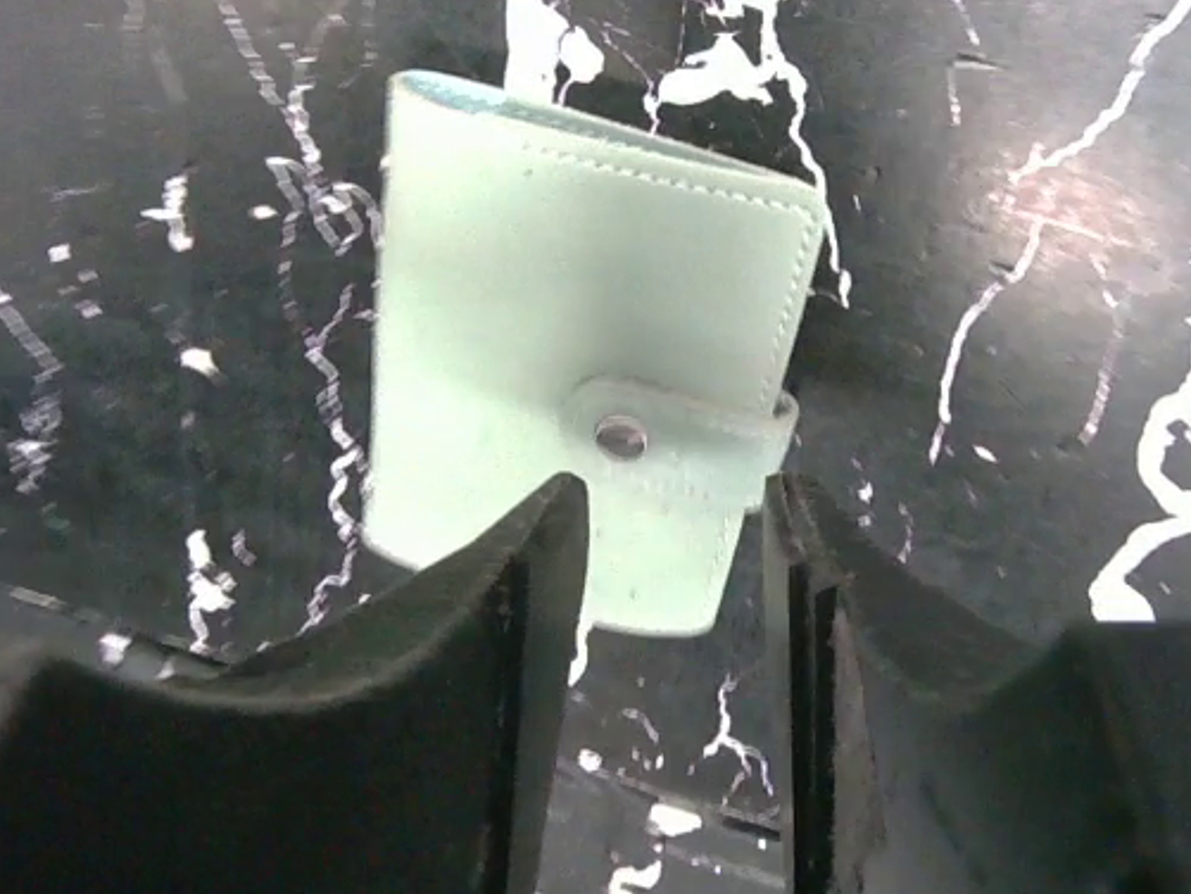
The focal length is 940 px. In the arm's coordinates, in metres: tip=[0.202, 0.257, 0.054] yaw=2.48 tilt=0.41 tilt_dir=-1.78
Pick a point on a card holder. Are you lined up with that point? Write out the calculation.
Card holder: pixel (593, 281)
Where the gripper would land: (703, 409)
Offset right in the image ≈ -0.019 m
Offset up in the image ≈ 0.023 m
Image right, in the arm's axes = (cos(yaw), sin(yaw)) = (cos(2.48), sin(2.48)) = (-0.789, 0.614)
Image up, in the arm's axes = (-sin(yaw), cos(yaw)) = (-0.614, -0.789)
Move = offset right × image right + offset up × image up = -0.019 × (-0.789, 0.614) + 0.023 × (-0.614, -0.789) = (0.001, -0.030) m
New position = tip + move = (0.202, 0.257) + (0.001, -0.030) = (0.203, 0.227) m
Length of the move = √(0.001² + (-0.030)²) = 0.030 m
Lined up (within 0.02 m)? 0.030 ≥ 0.02, so no
